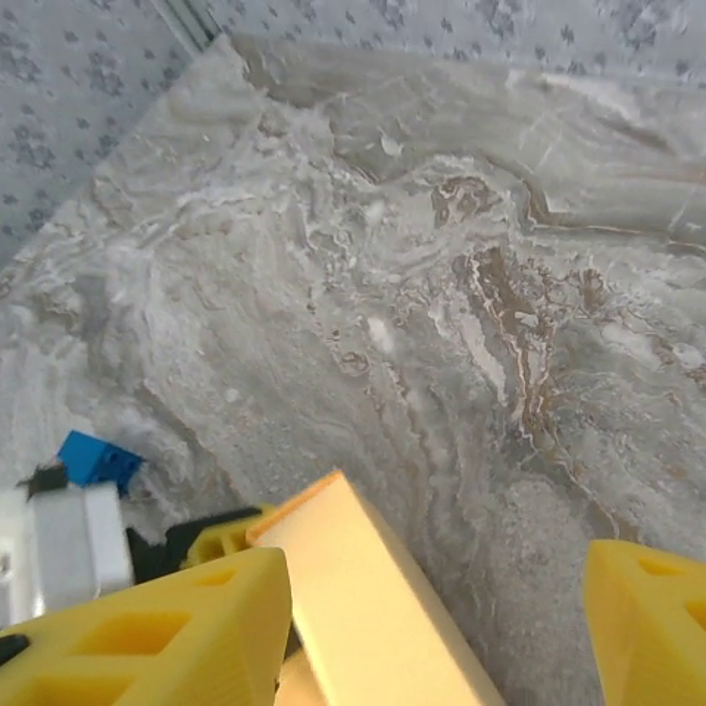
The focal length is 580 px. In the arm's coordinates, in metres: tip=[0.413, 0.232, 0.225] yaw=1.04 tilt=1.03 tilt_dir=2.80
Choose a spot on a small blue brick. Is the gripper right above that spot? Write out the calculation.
Small blue brick: pixel (93, 459)
Where the gripper would land: (575, 658)
Error right in the image ≈ -0.285 m
Error up in the image ≈ 0.120 m
Image right, in the arm's axes = (cos(yaw), sin(yaw)) = (cos(1.04), sin(1.04)) = (0.506, 0.862)
Image up, in the arm's axes = (-sin(yaw), cos(yaw)) = (-0.862, 0.506)
Move = error right × image right + error up × image up = -0.285 × (0.506, 0.862) + 0.120 × (-0.862, 0.506) = (-0.248, -0.185) m
Target = tip + move = (0.413, 0.232) + (-0.248, -0.185) = (0.165, 0.047) m
Length of the move = √((-0.248)² + (-0.185)²) = 0.309 m
Lined up (within 0.02 m)? 0.309 ≥ 0.02, so no
